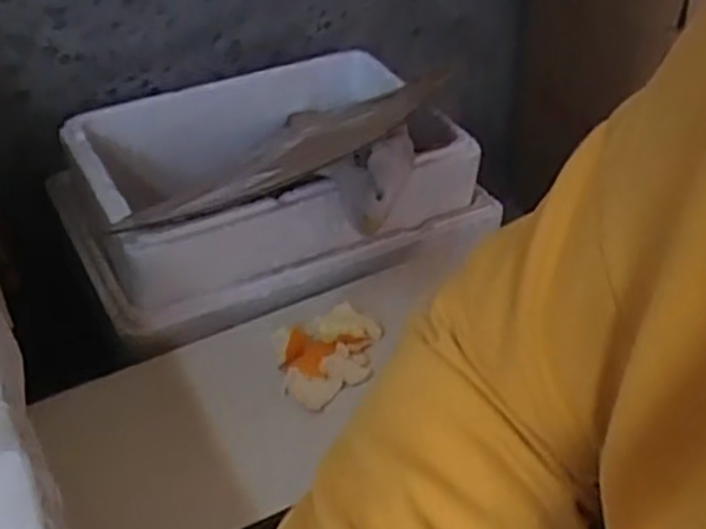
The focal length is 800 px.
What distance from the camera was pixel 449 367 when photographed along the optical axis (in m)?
0.328

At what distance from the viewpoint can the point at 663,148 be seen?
0.803ft

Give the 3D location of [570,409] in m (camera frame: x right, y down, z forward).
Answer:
(0.078, 0.052, 0.289)

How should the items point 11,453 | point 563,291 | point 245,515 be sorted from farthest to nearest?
point 245,515 → point 11,453 → point 563,291

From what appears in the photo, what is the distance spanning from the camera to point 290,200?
83.5 cm

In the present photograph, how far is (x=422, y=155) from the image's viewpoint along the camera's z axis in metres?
0.899

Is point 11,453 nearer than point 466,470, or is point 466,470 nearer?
point 466,470

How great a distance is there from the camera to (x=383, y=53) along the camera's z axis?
1164mm

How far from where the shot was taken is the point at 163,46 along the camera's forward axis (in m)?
1.003

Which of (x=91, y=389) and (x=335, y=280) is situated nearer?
(x=91, y=389)

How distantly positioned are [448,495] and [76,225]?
2.364 feet

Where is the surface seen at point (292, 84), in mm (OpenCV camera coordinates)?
(-80, -233, 1046)

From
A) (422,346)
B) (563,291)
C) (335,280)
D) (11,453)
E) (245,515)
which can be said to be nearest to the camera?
(563,291)

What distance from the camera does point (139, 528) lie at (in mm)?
683

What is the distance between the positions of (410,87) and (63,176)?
446 millimetres

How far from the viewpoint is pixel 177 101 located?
3.211ft

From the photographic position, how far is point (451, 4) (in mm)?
1165

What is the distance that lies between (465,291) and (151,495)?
18.32 inches

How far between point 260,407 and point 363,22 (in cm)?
61.0

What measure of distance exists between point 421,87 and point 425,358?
2.270 feet

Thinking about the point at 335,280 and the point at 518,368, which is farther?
the point at 335,280

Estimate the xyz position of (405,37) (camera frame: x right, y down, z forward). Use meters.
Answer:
(0.073, -0.323, 1.160)

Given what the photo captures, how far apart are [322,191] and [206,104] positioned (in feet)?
0.826
